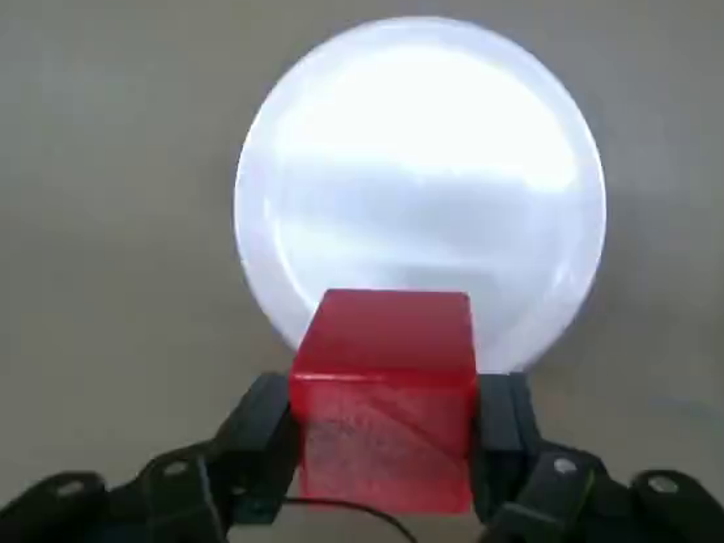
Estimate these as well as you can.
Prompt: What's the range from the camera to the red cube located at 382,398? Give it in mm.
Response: 119 millimeters.

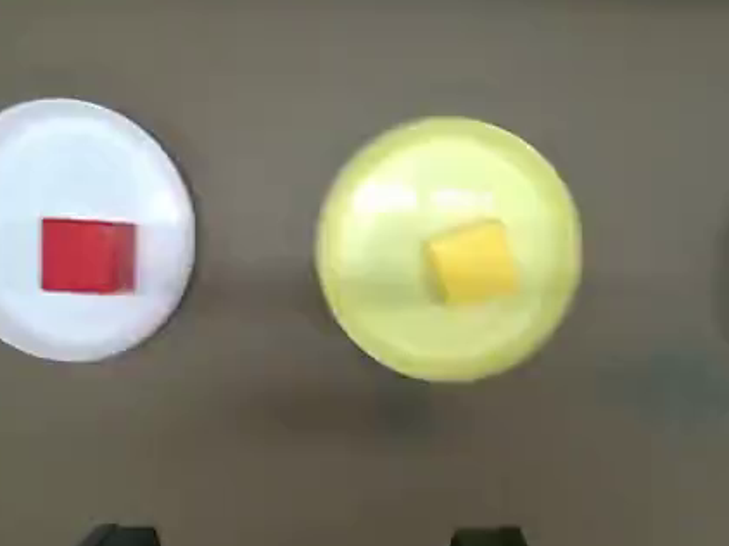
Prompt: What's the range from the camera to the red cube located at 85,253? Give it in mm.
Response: 435 millimeters.

